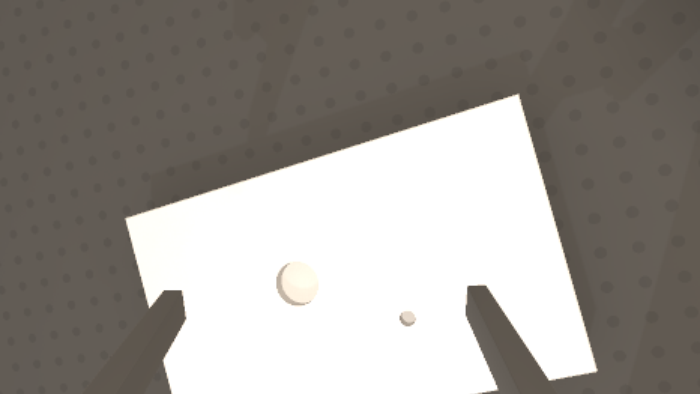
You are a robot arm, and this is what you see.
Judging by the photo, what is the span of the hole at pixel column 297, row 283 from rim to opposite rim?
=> Roughly 1.6 cm.
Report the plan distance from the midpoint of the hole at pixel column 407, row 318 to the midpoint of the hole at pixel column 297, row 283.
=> Roughly 4.0 cm.
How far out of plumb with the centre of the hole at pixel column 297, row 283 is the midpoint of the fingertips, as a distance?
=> Roughly 1.8 cm.
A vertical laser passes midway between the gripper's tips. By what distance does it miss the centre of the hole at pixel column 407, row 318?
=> Roughly 2.3 cm.
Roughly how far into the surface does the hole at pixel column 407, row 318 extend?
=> Roughly 0.6 cm.
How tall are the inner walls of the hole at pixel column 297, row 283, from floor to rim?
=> Roughly 0.6 cm.
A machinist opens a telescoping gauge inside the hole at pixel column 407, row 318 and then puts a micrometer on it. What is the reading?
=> Roughly 0.5 cm.
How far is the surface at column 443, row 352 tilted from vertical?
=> Roughly 90°.
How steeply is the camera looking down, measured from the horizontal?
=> Roughly 78°.
